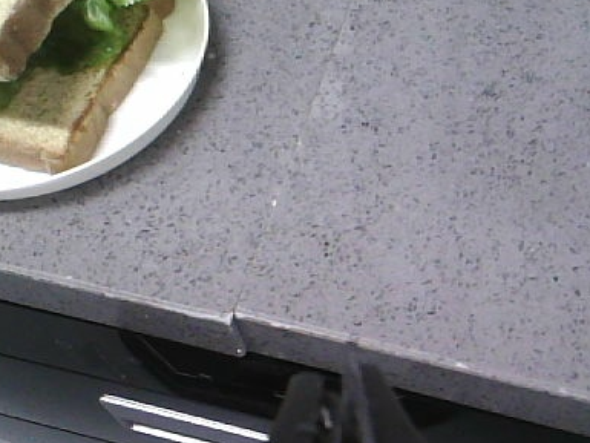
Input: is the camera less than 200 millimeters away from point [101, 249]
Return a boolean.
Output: false
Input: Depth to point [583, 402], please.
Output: about 28.4 centimeters
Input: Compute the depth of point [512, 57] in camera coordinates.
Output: about 37.8 centimeters
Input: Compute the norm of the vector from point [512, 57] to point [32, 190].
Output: about 23.9 centimeters
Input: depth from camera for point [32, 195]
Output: about 34.8 centimeters
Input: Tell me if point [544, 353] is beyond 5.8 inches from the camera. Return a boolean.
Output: true
